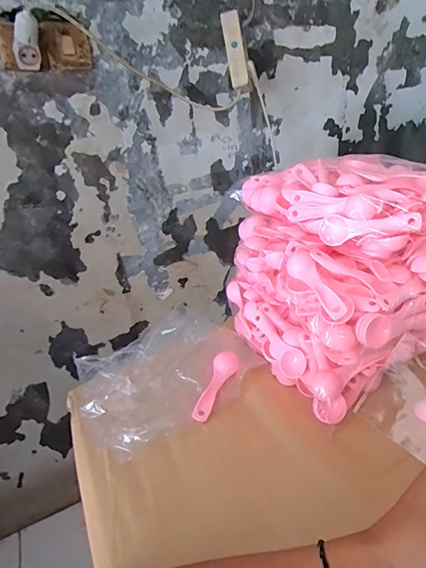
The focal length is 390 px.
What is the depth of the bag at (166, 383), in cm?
53.5
